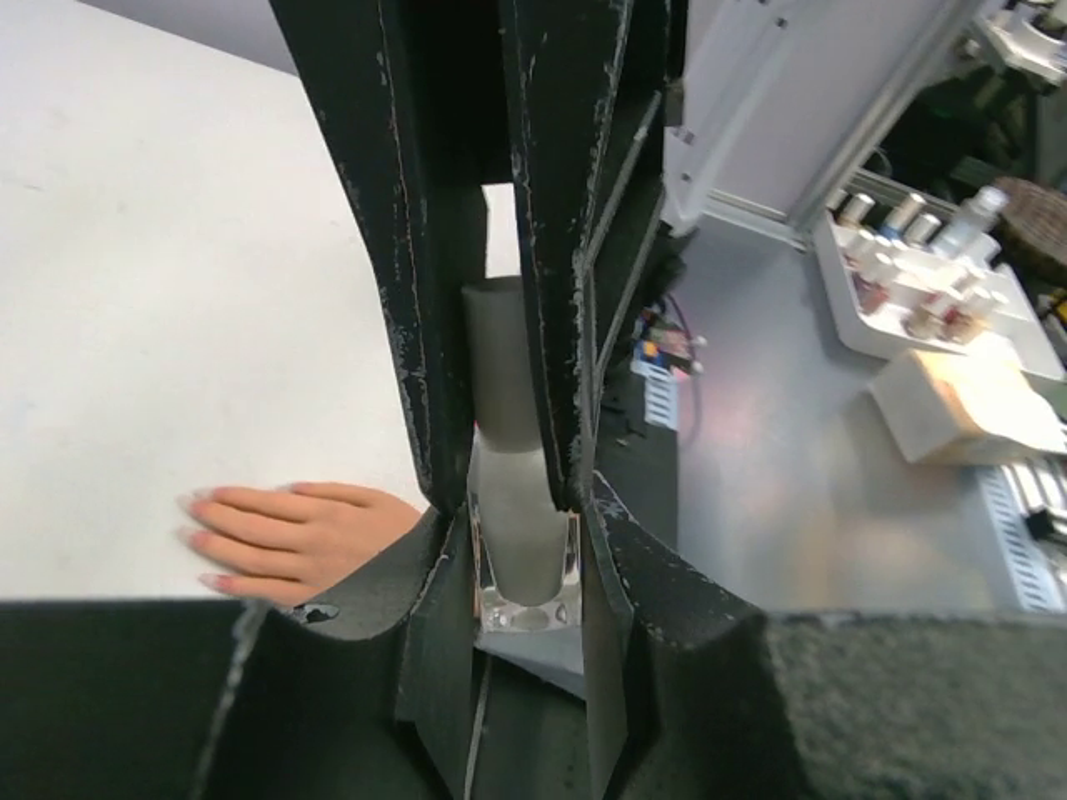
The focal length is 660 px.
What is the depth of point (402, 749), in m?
0.062
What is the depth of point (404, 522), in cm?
42.4
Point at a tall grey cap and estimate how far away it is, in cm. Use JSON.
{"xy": [497, 375], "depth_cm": 11.2}
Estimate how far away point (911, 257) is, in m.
0.768
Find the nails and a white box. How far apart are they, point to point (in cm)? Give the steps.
Nails: pixel (187, 539), depth ≈ 41.2 cm
White box: pixel (967, 410), depth ≈ 58.4 cm
Offset across the image ≈ 61.6 cm
Depth offset = 58.4 − 41.2 = 17.2 cm
Straight-line distance = √(offset across the image² + depth offset²) = √(61.6² + 17.2²) = 64.0 cm
